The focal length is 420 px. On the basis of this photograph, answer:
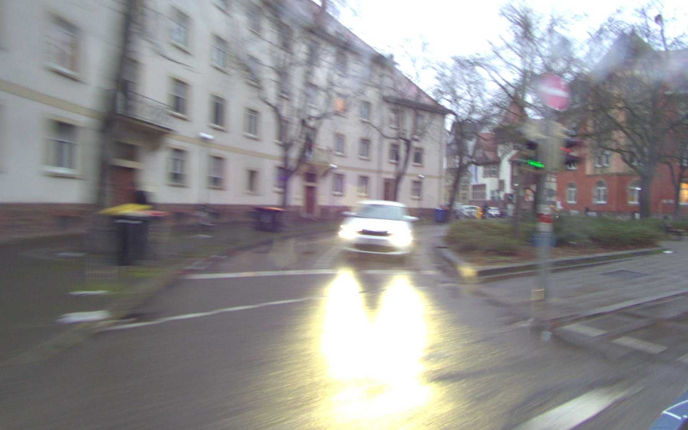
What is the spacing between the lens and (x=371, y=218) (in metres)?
11.7

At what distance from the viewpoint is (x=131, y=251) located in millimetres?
8569

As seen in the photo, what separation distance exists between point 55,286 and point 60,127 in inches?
340

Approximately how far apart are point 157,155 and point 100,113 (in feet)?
28.4

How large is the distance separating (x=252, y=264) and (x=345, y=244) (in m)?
2.62

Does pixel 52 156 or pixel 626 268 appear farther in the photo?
pixel 52 156

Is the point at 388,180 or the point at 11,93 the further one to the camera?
the point at 388,180

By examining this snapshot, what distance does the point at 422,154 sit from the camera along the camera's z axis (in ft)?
128

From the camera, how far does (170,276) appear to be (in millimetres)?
8078

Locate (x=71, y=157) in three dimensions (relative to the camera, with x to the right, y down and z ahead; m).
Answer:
(-8.87, -1.80, 13.44)

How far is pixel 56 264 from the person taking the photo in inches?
311

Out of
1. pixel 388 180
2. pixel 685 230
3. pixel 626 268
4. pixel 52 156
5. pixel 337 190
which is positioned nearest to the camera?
pixel 626 268

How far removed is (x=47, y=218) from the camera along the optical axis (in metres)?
12.2

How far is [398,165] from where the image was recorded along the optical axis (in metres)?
31.8

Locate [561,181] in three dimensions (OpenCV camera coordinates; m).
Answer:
(27.86, -4.10, 53.23)

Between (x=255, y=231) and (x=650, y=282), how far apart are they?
13570 mm

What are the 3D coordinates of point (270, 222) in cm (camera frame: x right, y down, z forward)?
(-327, 32, 1844)

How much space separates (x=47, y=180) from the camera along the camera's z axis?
40.3ft

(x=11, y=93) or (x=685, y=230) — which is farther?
(x=685, y=230)

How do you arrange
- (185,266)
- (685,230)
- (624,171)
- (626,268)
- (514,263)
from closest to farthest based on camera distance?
1. (185,266)
2. (514,263)
3. (626,268)
4. (685,230)
5. (624,171)

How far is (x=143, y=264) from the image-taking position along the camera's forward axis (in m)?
8.76

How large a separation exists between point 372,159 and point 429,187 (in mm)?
7562

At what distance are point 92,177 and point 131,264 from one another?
7.64 ft
